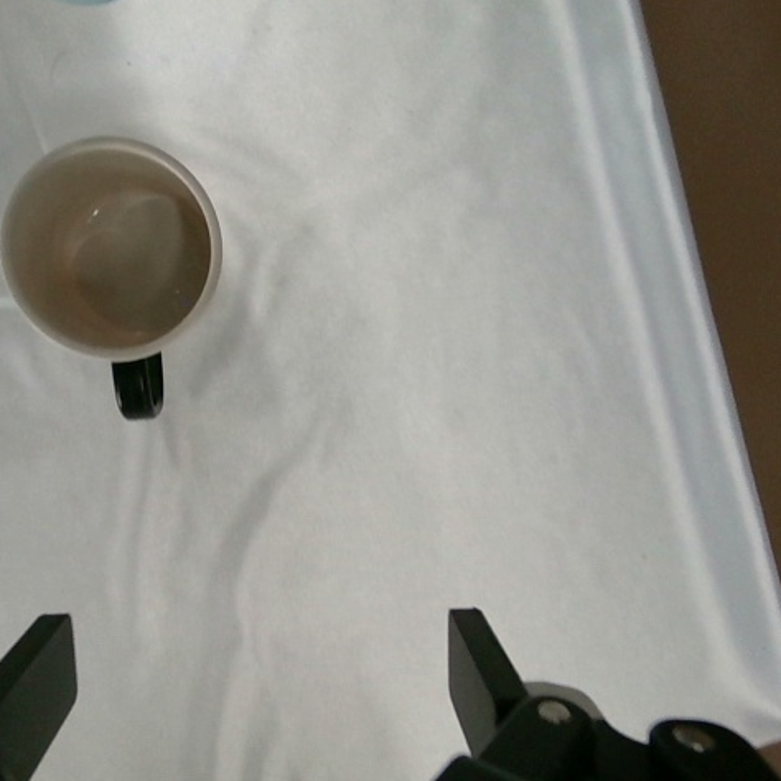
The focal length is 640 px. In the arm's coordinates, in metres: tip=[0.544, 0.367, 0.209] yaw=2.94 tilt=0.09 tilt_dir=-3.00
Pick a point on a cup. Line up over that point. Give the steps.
Cup: at (109, 228)
Going straight down, the gripper lands at: (252, 461)
Offset right in the picture ≈ -0.073 m
Offset up in the picture ≈ 0.130 m
Picture right, in the arm's axes = (cos(yaw), sin(yaw)) = (cos(2.94), sin(2.94)) = (-0.980, 0.200)
Picture up, in the arm's axes = (-sin(yaw), cos(yaw)) = (-0.200, -0.980)
Move = offset right · picture right + offset up · picture up = -0.073 · (-0.980, 0.200) + 0.130 · (-0.200, -0.980) = (0.046, -0.142) m
Target = tip + move = (0.544, 0.367) + (0.046, -0.142) = (0.590, 0.225) m
Length of the move = √(0.046² + (-0.142)²) = 0.149 m
Lined up to begin with (within 0.02 m)? 0.149 ≥ 0.02, so no
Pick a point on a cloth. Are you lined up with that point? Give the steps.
Cloth: at (450, 392)
Going straight down, the gripper lands at: (252, 461)
Offset right in the picture ≈ 0.117 m
Offset up in the picture ≈ 0.037 m
Picture right, in the arm's axes = (cos(yaw), sin(yaw)) = (cos(2.94), sin(2.94)) = (-0.980, 0.200)
Picture up, in the arm's axes = (-sin(yaw), cos(yaw)) = (-0.200, -0.980)
Move = offset right · picture right + offset up · picture up = 0.117 · (-0.980, 0.200) + 0.037 · (-0.200, -0.980) = (-0.122, -0.013) m
Target = tip + move = (0.544, 0.367) + (-0.122, -0.013) = (0.422, 0.354) m
Length of the move = √((-0.122)² + (-0.013)²) = 0.123 m
Lined up (within 0.02 m)? 0.123 ≥ 0.02, so no
